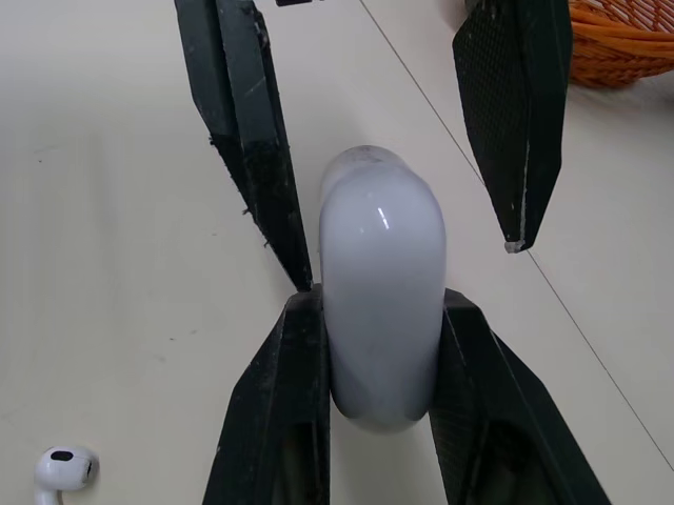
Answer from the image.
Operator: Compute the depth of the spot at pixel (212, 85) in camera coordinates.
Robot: 3 inches.
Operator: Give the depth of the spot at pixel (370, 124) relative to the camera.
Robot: 12 inches.
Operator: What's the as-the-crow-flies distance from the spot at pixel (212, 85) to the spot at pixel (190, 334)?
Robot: 5 inches.
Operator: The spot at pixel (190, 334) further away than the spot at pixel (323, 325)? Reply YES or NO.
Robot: YES.
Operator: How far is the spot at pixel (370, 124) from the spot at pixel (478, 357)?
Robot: 10 inches.
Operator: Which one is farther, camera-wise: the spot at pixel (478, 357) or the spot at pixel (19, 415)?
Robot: The spot at pixel (19, 415).
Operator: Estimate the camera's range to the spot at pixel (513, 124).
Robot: 3 inches.
